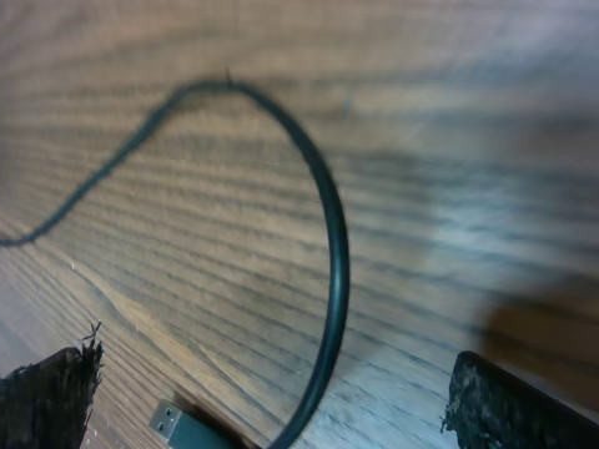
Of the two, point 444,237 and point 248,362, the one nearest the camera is point 444,237.
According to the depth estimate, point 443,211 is 11 centimeters from the camera.
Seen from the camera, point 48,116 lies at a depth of 20 centimeters.
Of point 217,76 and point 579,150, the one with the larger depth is point 217,76.
